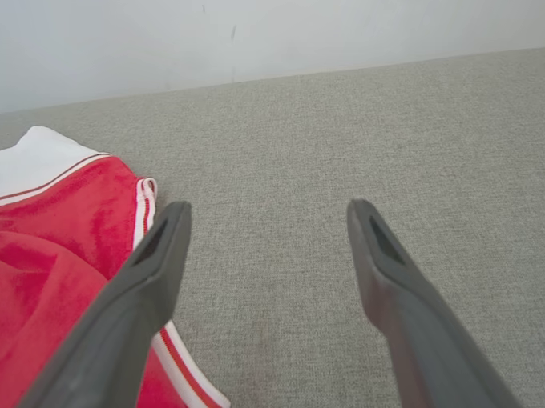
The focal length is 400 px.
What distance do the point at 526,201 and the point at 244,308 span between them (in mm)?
175

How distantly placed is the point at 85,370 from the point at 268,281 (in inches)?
6.10

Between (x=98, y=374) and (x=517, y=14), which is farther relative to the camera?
(x=517, y=14)

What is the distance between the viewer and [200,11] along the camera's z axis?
0.494m

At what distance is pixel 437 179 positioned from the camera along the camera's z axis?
0.818 ft

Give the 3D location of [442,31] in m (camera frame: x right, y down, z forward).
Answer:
(0.221, -0.224, 0.487)

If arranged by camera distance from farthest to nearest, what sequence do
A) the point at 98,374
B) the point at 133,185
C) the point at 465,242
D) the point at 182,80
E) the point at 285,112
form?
the point at 182,80 > the point at 285,112 > the point at 133,185 > the point at 465,242 > the point at 98,374

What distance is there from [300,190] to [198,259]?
0.257 ft

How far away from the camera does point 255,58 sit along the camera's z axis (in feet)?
1.753

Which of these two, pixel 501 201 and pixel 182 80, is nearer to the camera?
pixel 501 201

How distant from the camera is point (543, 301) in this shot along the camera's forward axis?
190 mm

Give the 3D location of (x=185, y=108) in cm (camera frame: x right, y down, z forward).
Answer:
(-8.3, -9.1, 37.1)

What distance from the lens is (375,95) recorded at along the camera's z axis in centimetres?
33.6

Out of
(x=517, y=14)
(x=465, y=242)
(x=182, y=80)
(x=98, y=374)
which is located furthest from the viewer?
(x=182, y=80)

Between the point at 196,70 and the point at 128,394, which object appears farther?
the point at 196,70

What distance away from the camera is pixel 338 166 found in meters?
0.269

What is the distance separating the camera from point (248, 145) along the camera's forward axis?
30.2cm

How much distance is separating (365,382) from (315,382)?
0.073 feet

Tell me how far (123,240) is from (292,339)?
0.119m

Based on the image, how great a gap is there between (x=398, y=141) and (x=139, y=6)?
40.1 cm

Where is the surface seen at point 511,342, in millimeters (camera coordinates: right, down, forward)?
(108, 63, 180)

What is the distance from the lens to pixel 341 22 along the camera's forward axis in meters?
0.490

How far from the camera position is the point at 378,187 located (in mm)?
251
